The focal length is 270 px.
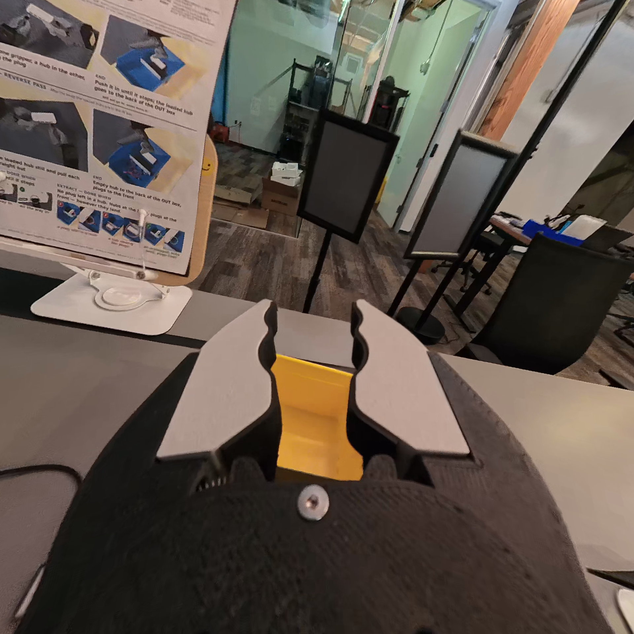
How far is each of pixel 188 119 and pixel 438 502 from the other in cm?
47.6

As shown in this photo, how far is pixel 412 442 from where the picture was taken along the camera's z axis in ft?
0.212

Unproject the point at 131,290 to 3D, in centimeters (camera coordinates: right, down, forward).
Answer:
(-38.3, -5.4, 55.0)

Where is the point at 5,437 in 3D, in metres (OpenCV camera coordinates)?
(-0.371, 0.144, 0.317)

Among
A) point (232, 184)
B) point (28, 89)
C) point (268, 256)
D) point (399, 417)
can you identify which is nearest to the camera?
point (399, 417)

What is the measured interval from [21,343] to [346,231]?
0.800 meters

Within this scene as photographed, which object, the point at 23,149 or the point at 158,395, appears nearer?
the point at 158,395

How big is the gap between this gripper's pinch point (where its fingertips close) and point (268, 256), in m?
2.352

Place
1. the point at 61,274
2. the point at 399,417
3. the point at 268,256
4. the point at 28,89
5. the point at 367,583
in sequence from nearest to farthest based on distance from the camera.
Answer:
1. the point at 367,583
2. the point at 399,417
3. the point at 28,89
4. the point at 61,274
5. the point at 268,256

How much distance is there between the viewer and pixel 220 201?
3.115m

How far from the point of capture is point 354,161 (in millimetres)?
769

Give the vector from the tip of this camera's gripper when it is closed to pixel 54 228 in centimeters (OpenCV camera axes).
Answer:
(-37.0, -11.8, 23.1)

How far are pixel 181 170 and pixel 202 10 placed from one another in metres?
0.215

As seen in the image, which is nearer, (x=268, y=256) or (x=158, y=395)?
(x=158, y=395)

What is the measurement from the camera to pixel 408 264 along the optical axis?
10.139ft

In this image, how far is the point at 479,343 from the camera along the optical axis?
1049mm

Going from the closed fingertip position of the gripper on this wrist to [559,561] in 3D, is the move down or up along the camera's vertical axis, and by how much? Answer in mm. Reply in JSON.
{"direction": "down", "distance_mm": 49}

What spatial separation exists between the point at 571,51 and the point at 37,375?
5708 millimetres

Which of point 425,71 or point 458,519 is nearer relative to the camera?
point 458,519

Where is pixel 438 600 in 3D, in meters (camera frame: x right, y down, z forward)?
(0.018, 0.042, 0.039)

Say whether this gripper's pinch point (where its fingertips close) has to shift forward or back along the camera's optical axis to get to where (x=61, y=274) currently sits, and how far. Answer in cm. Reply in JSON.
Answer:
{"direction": "forward", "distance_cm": 40.0}

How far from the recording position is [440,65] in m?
3.476

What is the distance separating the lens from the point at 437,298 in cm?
189.4

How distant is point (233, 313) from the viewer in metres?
0.594

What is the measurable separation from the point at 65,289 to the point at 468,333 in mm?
2497

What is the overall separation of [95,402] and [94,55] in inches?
17.85

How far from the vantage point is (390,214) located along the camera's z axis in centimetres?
431.7
